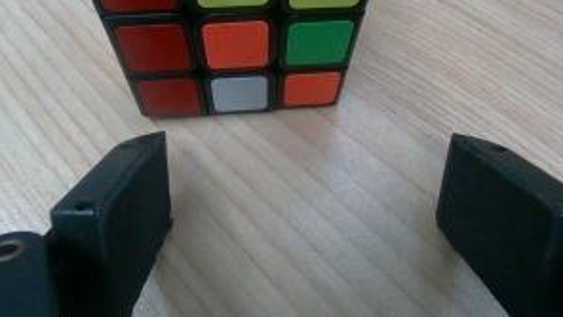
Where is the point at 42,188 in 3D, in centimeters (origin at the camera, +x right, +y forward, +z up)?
(-6.3, 10.6, -0.8)

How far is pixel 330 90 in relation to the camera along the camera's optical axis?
10.0 centimetres

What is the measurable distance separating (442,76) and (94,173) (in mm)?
104

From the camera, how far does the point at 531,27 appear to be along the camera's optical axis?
138mm

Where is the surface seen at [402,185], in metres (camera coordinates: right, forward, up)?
(0.031, 0.110, -0.007)

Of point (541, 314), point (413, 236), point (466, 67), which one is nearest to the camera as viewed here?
point (541, 314)

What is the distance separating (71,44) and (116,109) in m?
0.032

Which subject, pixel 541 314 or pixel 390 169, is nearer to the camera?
pixel 541 314

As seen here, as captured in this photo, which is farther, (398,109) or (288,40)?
(398,109)

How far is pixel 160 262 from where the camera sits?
0.323 feet

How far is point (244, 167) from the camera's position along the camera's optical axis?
11.1cm

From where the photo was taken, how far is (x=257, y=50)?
3.27 inches

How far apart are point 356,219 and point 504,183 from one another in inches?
1.54

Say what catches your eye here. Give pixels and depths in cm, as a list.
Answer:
- cube [229, 14]: 7.4 cm

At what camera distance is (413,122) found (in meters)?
0.119

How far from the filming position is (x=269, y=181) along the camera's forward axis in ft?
0.358

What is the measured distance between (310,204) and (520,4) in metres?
0.104

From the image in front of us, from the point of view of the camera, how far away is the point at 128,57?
0.265 ft
